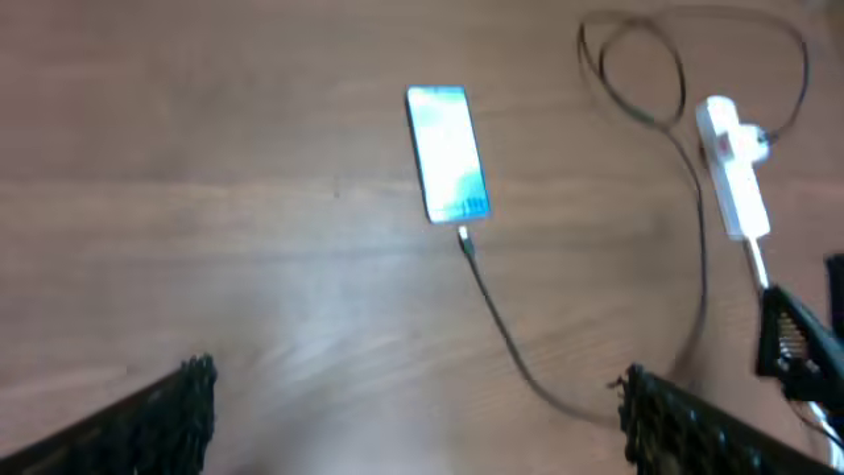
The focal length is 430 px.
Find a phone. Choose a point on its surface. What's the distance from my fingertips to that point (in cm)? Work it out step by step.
Where the fingertips would meet: pixel (418, 390), depth ≈ 9.5 cm
Phone: pixel (438, 103), depth ≈ 51.0 cm
Ahead = object depth − fingertip depth = 51.0 − 9.5 = 41.5 cm
Right of the fingertips ≈ 1.9 cm
Down from the fingertips ≈ -19.4 cm
Distance = √(ahead² + right² + down²) = √(41.5² + 1.9² + (-19.4)²) = 45.8 cm
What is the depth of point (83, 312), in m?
0.360
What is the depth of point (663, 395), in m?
0.084
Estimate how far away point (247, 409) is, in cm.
38.3
